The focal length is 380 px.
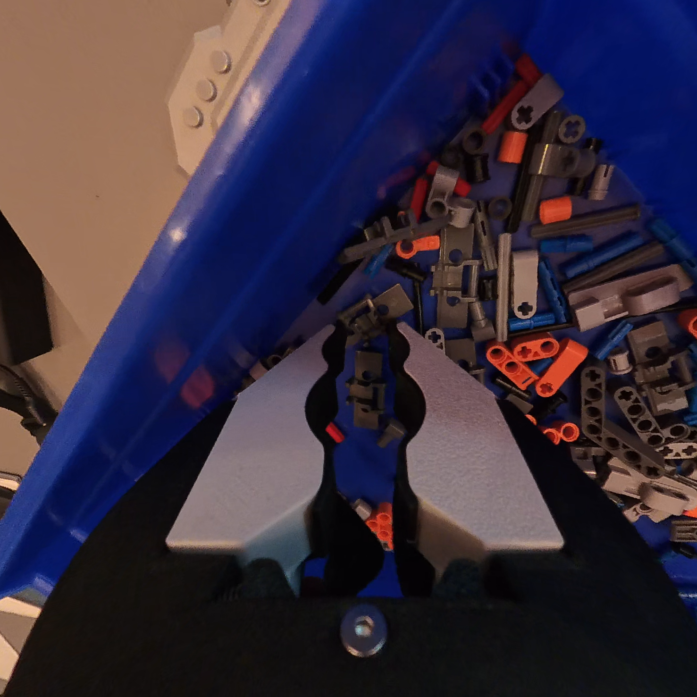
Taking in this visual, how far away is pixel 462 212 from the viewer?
12.5 cm

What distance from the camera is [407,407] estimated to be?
3.99 inches

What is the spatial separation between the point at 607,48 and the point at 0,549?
7.11 inches

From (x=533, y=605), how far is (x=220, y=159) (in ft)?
0.239

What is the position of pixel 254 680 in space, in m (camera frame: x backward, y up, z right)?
(-0.044, -0.039, -0.011)

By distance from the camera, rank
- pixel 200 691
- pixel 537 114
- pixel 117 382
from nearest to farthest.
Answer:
1. pixel 200 691
2. pixel 117 382
3. pixel 537 114

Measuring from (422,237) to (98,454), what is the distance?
113 millimetres

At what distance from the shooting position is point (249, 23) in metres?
0.102

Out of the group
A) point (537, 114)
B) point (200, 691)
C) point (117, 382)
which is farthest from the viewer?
point (537, 114)

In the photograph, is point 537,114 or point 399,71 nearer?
point 399,71

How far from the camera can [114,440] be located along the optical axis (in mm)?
90

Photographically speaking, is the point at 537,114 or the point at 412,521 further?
the point at 537,114

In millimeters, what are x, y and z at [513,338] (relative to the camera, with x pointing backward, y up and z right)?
(-145, 3, 65)

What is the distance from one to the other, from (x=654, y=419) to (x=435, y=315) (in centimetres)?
9.0

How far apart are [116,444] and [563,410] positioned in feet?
0.510

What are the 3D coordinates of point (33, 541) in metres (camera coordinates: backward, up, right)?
(-0.101, -0.051, -0.081)

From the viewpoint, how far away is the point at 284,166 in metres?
0.054

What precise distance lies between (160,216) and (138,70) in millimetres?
48

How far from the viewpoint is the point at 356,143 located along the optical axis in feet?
0.221

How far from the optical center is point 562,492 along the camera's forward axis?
2.69 inches

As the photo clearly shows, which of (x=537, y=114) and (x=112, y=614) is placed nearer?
(x=112, y=614)

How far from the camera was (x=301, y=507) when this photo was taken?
6.8cm

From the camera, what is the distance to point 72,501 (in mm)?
103
